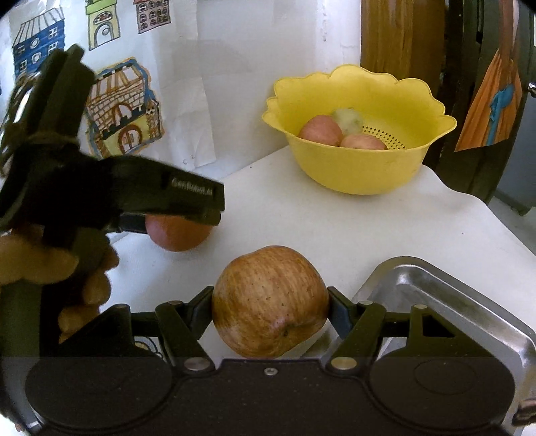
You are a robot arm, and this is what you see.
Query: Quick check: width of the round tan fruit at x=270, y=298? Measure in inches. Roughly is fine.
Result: 2 in
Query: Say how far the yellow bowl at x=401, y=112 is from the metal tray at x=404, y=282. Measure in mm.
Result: 233 mm
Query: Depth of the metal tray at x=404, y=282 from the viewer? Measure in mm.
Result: 193 mm
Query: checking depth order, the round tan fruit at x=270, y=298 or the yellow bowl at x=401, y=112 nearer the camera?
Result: The round tan fruit
